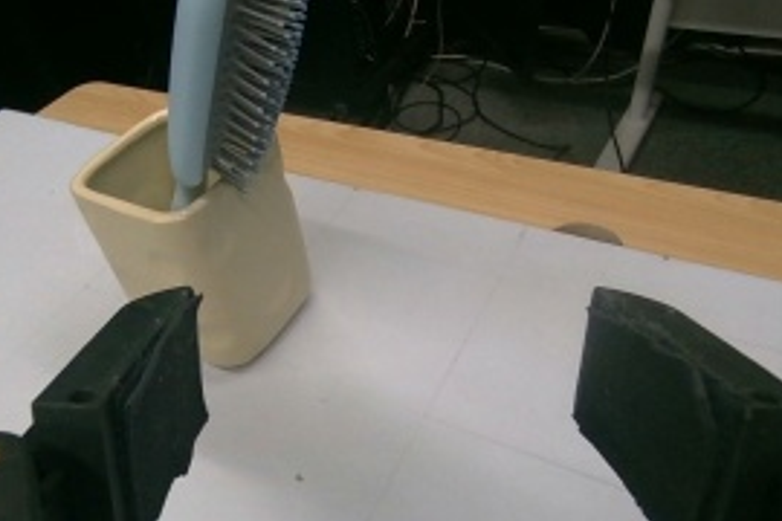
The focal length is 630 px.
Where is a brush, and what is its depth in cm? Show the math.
Pixel: (241, 10)
Endpoints: (169, 81), (284, 92)
Size in the image = √((284 − 169)² + (92 − 81)²) = 116 px
Physical size ≈ 4.2 cm
Distance = focal length × physical size ÷ size in the image = 630 × 4.2 ÷ 116 = 22.8 cm
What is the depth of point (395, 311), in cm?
35.4
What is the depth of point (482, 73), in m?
1.868
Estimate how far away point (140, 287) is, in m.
0.314
